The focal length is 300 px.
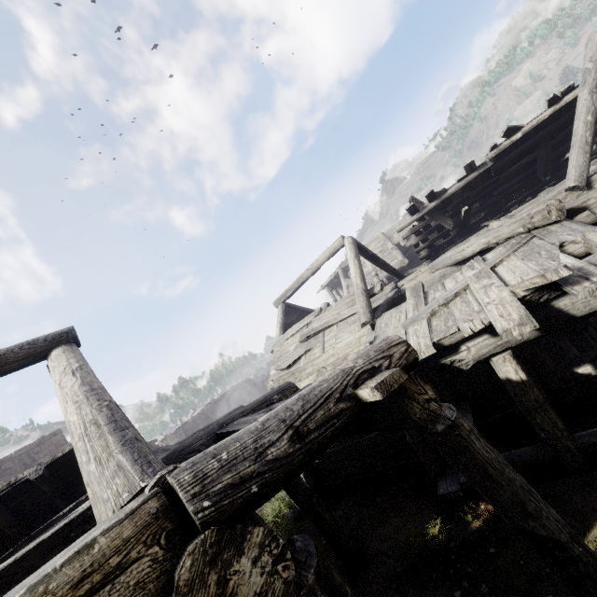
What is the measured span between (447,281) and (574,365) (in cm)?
324

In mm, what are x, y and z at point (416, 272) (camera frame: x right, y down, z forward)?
(5488, -1193, 13883)

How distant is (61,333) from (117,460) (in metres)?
4.53

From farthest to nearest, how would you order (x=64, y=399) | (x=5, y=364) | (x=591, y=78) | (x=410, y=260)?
(x=410, y=260) > (x=591, y=78) > (x=5, y=364) > (x=64, y=399)

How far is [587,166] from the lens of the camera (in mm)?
7816

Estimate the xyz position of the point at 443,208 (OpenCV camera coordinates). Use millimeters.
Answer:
(6078, -3772, 12508)

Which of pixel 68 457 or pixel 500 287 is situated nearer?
pixel 500 287

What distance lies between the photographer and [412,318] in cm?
679

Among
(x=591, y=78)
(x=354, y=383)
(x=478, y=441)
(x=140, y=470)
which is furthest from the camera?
(x=591, y=78)

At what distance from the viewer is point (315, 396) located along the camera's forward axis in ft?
7.50

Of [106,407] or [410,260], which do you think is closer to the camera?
[106,407]

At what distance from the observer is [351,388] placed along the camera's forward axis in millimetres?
2438

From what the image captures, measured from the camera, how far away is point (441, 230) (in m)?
13.7

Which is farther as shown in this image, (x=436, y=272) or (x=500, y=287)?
(x=436, y=272)

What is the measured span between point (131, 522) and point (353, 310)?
8.91 m

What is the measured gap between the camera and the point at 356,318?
9609 mm

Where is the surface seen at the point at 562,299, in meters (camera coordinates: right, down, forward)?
(4.32, 0.02, 4.90)

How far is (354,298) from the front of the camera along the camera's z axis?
1051 cm

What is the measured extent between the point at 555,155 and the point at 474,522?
42.3 ft

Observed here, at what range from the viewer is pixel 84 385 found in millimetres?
3535

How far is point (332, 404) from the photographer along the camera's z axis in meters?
2.27

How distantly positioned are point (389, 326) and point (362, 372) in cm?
530

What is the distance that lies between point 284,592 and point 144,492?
94cm
